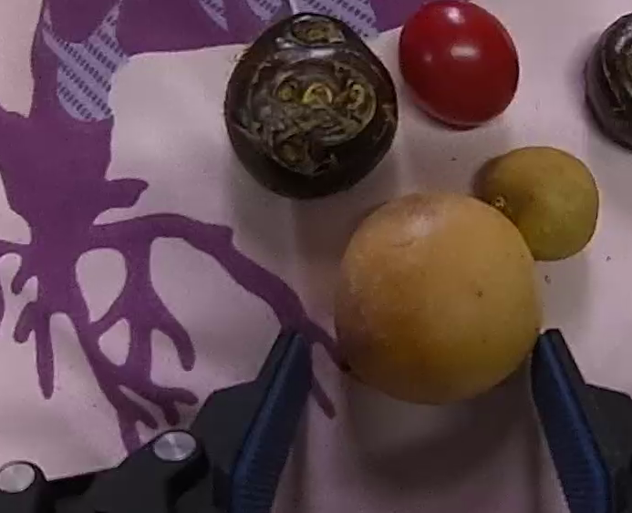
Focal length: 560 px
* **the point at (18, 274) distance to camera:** 5 inches
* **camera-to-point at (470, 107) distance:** 5 inches
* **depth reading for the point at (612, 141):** 6 inches
